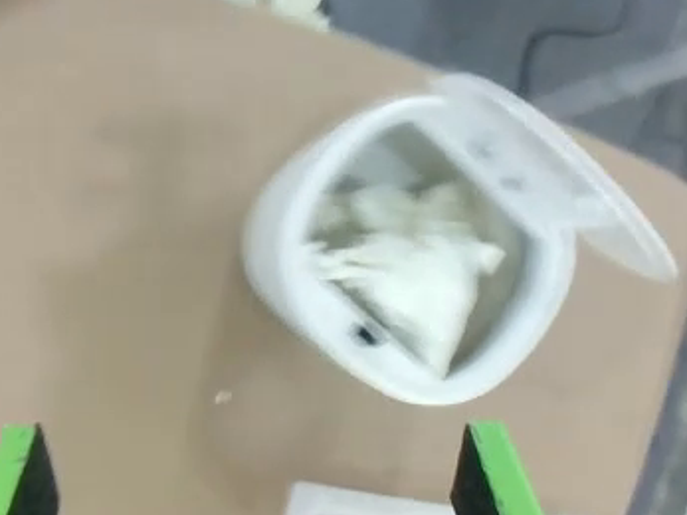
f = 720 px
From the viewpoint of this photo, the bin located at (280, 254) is 0.306m away.
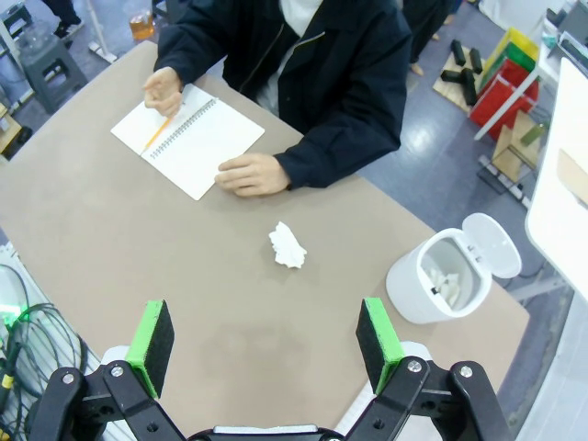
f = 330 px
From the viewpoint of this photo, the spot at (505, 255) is 0.409m away.
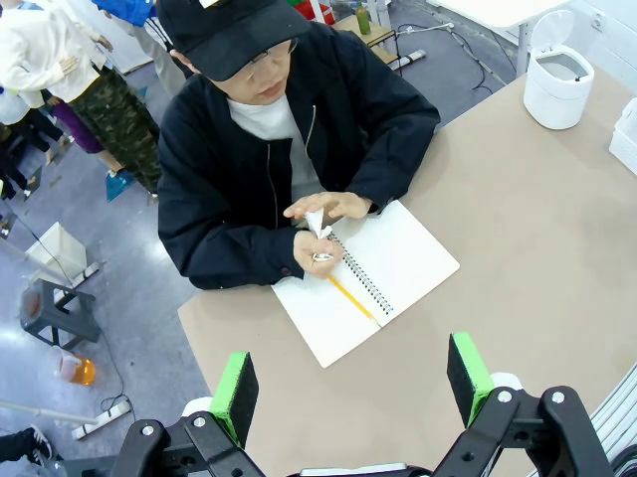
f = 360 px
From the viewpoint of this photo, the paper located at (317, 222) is 0.544m away.
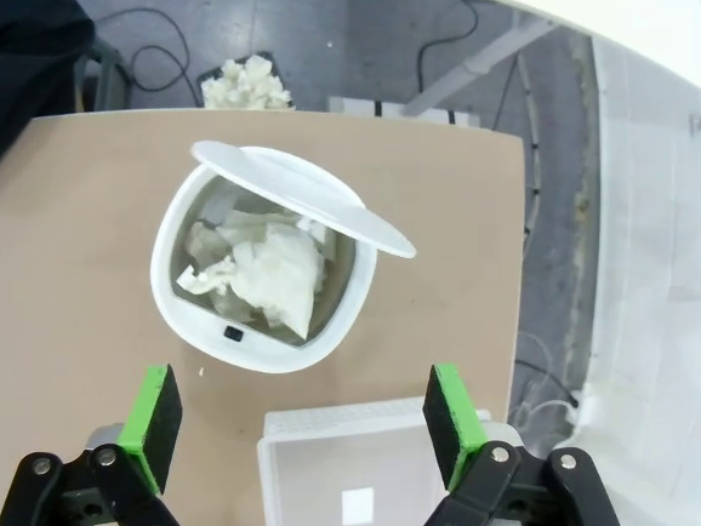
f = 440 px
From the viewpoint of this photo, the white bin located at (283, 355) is 0.271m away.
